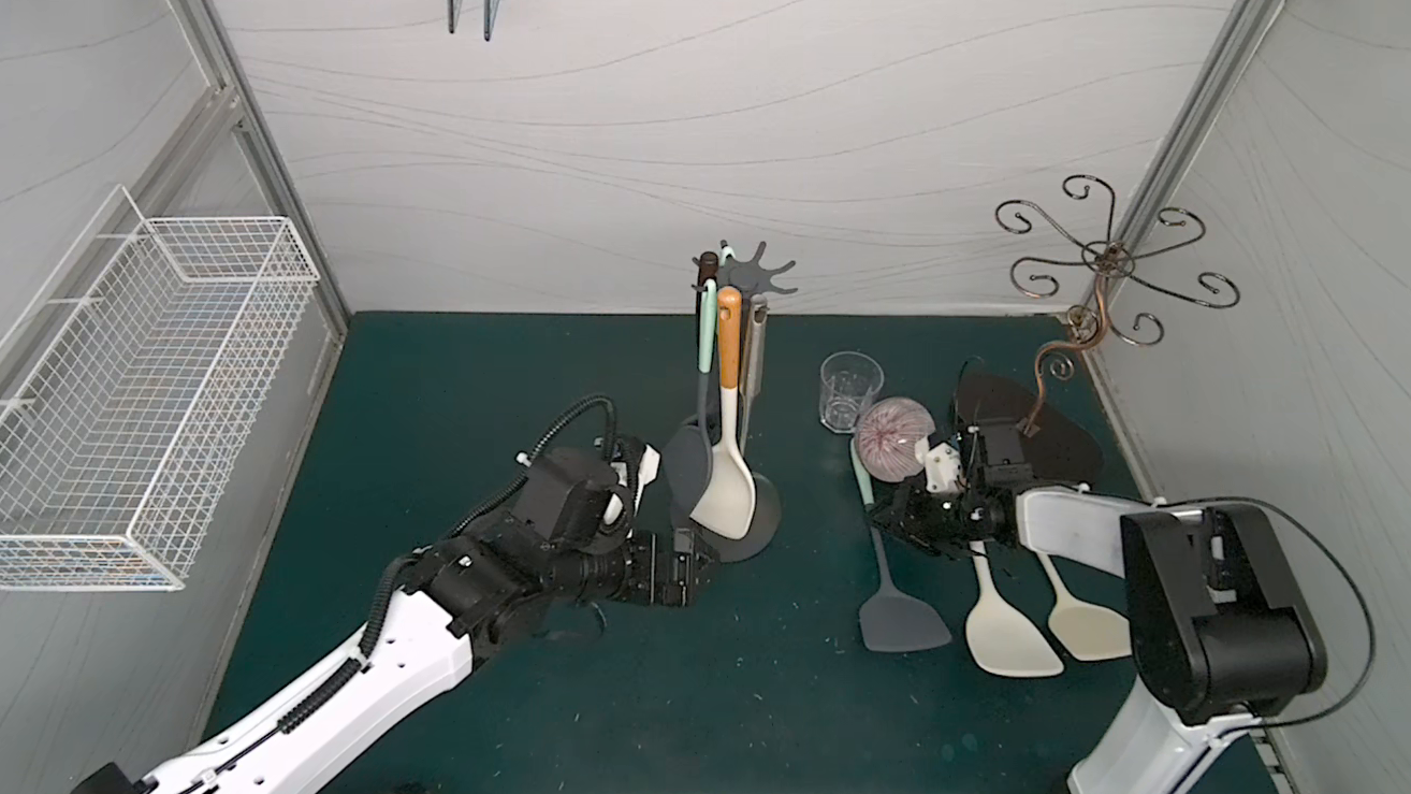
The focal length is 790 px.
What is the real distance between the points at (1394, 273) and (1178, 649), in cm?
51.6
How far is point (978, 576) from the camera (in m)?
0.949
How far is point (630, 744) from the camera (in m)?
0.831
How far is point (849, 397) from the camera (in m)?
1.119
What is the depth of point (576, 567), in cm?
62.6
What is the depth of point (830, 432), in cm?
110.2
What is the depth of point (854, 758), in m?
0.823
